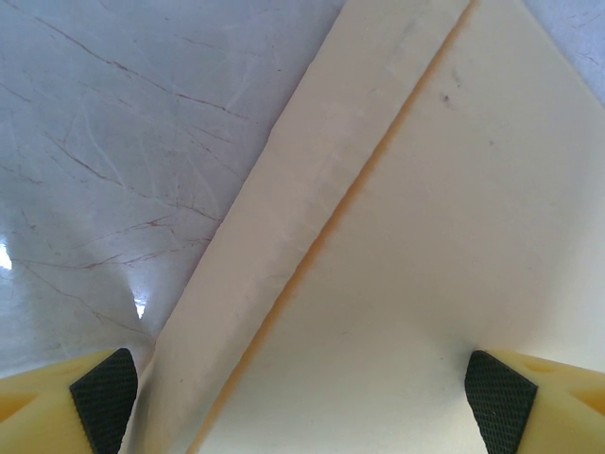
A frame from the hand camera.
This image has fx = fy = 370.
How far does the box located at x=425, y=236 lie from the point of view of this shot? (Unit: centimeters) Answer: 9.4 cm.
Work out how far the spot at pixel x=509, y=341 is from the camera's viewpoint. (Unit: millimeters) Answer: 120 mm.
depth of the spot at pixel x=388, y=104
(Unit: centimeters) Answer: 7.7 cm.
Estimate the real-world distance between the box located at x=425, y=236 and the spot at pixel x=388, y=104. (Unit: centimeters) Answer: 3.6 cm.
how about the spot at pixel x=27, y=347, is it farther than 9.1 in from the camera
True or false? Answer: False.
